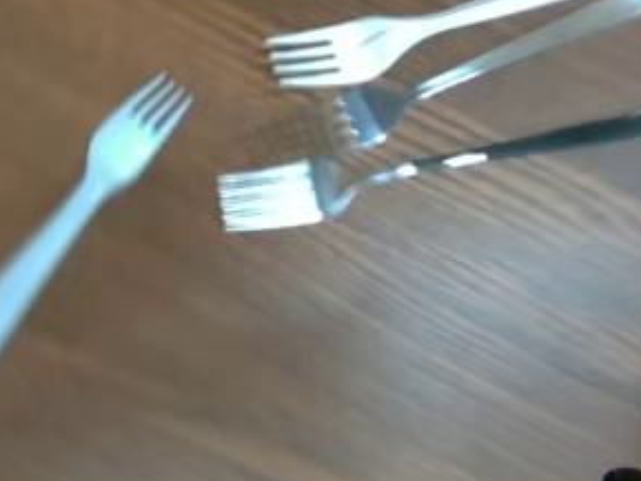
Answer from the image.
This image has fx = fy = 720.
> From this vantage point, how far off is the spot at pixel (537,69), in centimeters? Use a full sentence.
Relative to the camera, the spot at pixel (537,69) sits at a depth of 31.7 cm.
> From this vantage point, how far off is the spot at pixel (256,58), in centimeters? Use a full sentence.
Relative to the camera, the spot at pixel (256,58) sits at a depth of 31.2 cm.
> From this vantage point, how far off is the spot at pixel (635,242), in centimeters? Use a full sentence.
Relative to the camera, the spot at pixel (635,242) sits at a depth of 31.4 cm.
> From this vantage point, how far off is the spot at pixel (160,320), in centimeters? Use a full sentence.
Relative to the camera, the spot at pixel (160,320) sits at a depth of 30.3 cm.
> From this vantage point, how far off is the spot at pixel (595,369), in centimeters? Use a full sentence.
Relative to the camera, the spot at pixel (595,369) sits at a depth of 31.0 cm.
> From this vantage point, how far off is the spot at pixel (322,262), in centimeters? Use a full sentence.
Relative to the camera, the spot at pixel (322,262) sits at a depth of 30.7 cm.
